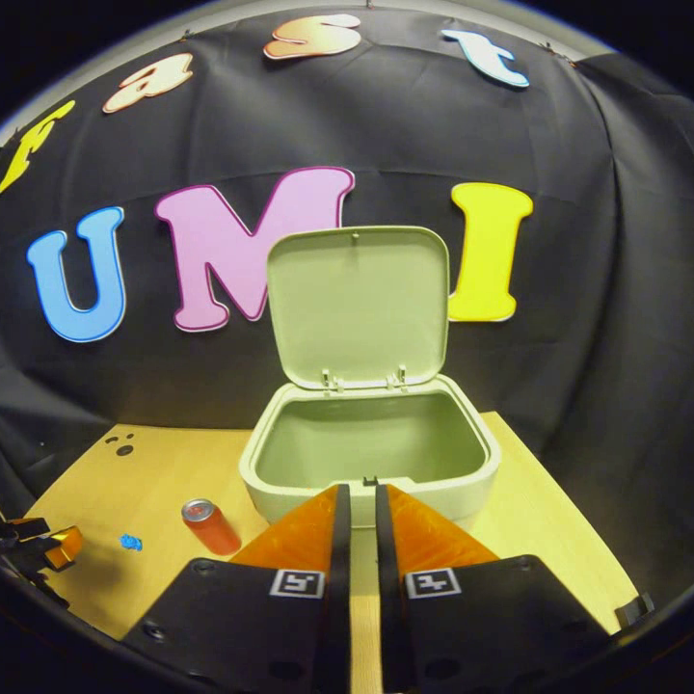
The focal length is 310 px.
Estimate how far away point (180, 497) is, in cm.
49.5
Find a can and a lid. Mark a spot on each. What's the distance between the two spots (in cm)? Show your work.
Can: at (207, 523), depth ≈ 34.0 cm
Lid: at (357, 280), depth ≈ 30.6 cm
Offset across the image ≈ 41.3 cm
Depth offset = 34.0 - 30.6 = 3.4 cm
Distance = √(offset across the image² + depth offset²) = √(41.3² + 3.4²) = 41.4 cm
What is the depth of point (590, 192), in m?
0.405
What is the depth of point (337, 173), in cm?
41.1
